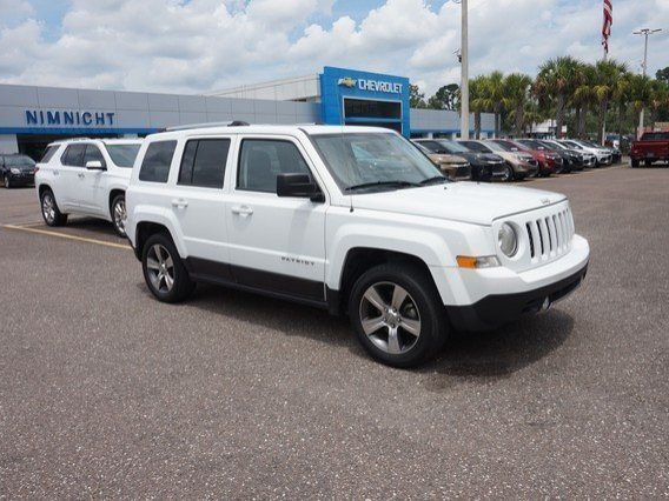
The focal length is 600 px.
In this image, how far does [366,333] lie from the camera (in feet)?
15.1

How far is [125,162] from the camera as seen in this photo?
11077 mm

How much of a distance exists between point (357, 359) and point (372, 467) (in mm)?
1551

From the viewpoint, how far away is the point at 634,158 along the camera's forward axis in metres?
29.5

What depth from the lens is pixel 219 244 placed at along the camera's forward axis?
5.60 m

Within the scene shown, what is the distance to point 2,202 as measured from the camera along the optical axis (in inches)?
795

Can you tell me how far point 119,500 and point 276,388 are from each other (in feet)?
4.58

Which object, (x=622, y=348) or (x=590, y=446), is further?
(x=622, y=348)

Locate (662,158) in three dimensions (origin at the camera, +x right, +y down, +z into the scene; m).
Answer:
(15.82, -4.46, 28.73)

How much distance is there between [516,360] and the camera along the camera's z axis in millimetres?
4508

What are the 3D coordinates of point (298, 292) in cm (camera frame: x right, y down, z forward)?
(-30, 35, 504)

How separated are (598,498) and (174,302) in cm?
470

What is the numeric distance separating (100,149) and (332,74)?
4305cm

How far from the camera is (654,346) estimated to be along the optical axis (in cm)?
470

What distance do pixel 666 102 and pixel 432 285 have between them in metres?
50.3

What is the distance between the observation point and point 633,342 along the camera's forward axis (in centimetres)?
479

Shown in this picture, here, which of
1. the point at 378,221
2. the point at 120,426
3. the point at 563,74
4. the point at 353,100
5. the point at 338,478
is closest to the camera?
the point at 338,478

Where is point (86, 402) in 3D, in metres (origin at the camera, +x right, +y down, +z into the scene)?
(-1.66, 1.02, 4.07)

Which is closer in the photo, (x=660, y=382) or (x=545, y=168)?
(x=660, y=382)

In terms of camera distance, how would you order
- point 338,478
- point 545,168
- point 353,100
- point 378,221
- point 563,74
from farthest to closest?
point 353,100 → point 563,74 → point 545,168 → point 378,221 → point 338,478

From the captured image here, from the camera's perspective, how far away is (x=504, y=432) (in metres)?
3.47

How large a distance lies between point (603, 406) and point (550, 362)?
0.74 meters

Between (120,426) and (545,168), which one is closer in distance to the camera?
(120,426)
